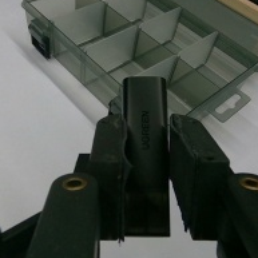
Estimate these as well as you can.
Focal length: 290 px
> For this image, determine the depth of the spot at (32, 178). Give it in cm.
20.9 cm
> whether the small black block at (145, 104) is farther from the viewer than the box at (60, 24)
Nope
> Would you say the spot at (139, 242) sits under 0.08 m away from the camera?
Nope
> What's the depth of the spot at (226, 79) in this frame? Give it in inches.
11.8 in
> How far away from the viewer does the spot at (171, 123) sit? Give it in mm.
94 mm
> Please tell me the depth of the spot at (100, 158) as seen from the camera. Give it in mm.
72 mm
